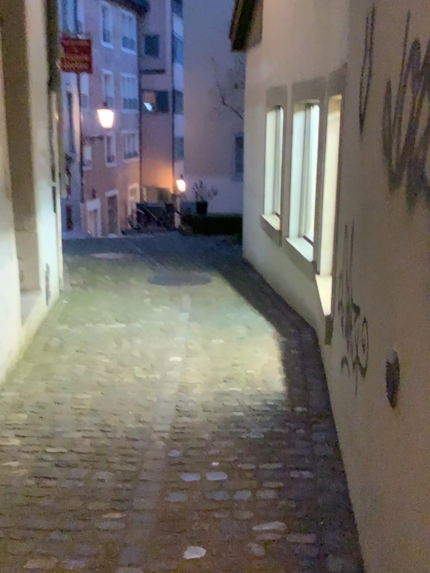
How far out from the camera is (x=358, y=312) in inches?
95.7

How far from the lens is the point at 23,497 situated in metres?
2.51

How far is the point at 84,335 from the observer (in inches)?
187

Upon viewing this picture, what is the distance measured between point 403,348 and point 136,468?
1.55 metres

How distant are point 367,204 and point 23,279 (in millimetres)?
2887

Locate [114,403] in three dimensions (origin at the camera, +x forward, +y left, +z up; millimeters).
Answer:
(3520, 515, -596)

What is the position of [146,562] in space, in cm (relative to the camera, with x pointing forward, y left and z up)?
(212, 21, -84)

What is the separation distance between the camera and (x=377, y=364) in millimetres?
1960

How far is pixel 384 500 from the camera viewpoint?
1.75 metres

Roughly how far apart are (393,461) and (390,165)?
755 millimetres

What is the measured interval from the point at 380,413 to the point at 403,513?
1.30ft

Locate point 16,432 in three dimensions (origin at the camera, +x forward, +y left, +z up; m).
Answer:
(3.09, 0.89, -0.66)

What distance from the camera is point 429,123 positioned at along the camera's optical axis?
1363 mm

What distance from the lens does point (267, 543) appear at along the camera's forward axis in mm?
2208

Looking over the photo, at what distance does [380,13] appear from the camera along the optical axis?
6.86 feet

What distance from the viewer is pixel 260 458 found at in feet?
9.38

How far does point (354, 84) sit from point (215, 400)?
170cm
